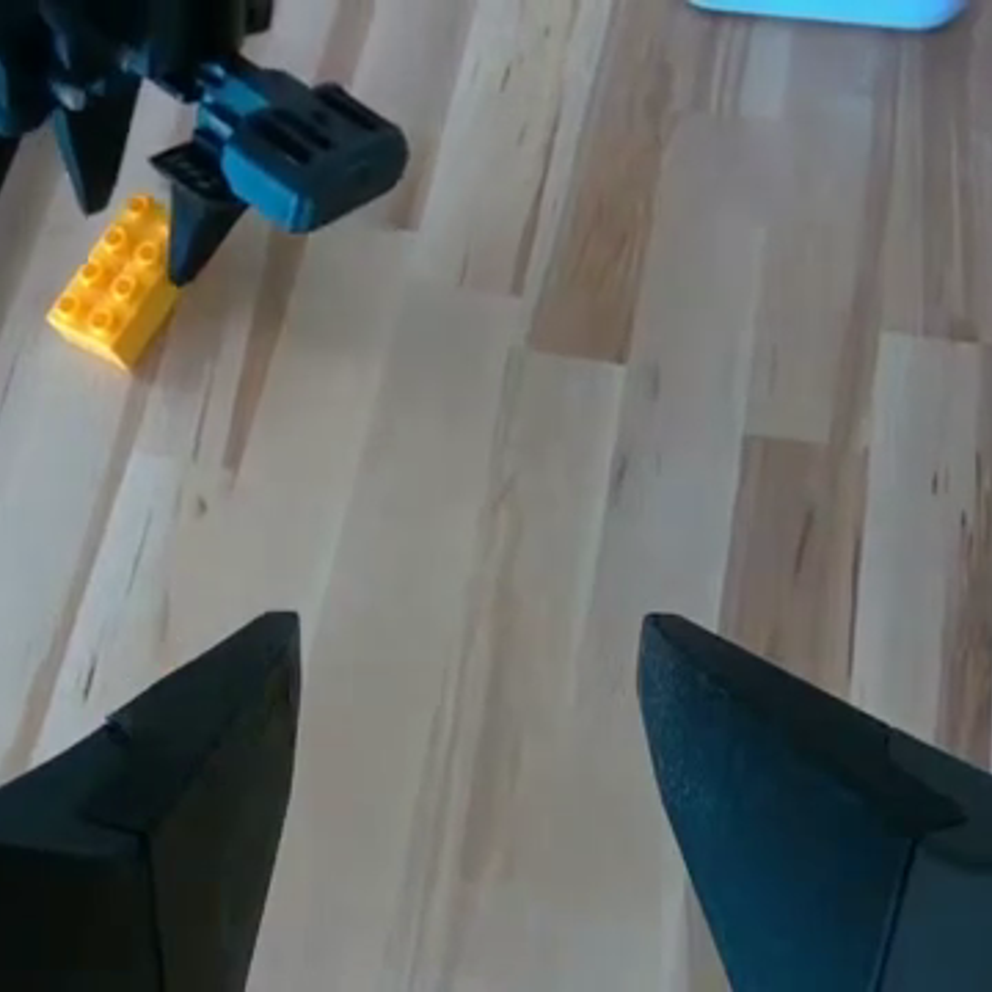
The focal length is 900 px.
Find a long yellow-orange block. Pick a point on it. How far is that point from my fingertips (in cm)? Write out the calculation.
Where the fingertips would meet: at (486, 660), depth ≈ 11.0 cm
Long yellow-orange block: at (111, 307), depth ≈ 33.9 cm
Forward = object depth - fingertip depth = 33.9 - 11.0 = 22.9 cm
Right of the fingertips ≈ -12.1 cm
Down from the fingertips ≈ -9.4 cm
Straight-line distance = √(forward² + right² + down²) = √(22.9² + (-12.1)² + (-9.4)²) = 27.6 cm
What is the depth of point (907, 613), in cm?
29.6
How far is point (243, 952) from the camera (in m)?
0.08
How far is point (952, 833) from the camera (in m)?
0.06
